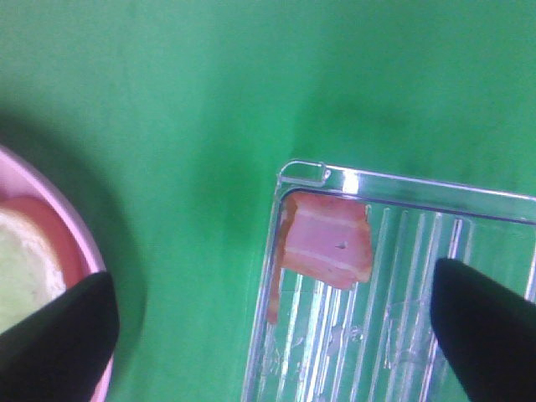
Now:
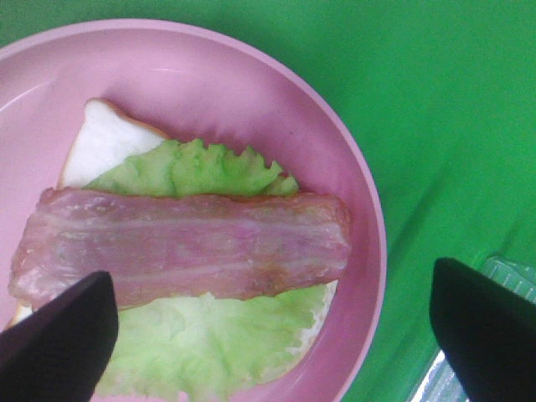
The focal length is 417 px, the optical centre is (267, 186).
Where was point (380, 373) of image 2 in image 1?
[208, 339]
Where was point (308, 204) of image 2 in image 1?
out of view
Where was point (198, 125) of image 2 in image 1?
out of view
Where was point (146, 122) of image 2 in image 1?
out of view
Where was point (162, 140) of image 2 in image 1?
out of view
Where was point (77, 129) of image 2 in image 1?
out of view
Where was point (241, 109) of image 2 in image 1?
out of view
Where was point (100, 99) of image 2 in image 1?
out of view
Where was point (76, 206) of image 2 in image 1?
out of view
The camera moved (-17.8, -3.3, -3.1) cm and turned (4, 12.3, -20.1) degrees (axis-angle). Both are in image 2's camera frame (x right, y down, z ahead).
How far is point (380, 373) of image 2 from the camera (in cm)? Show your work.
In image 1: (208, 339)
Lens distortion: small
With the camera's turn undone = (208, 339) rotated by (-4, -12.3, 20.1) degrees = (50, 335)
Parallax in x = 50 - 380 = -330 px
Pixels from centre = 50 - 267 = -217 px
Depth = (focal length * move right - pixels from centre * move ahead) / parallax = (417 * (-17.8) - (-217) * (-3.1)) / (-330) = (-7422.6 - 672.7) / (-330) = -8095.3 / (-330) = 24.5 cm
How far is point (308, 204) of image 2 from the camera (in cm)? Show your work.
In image 1: out of view, so can't triangulate
Depth ≈ 18.6 cm
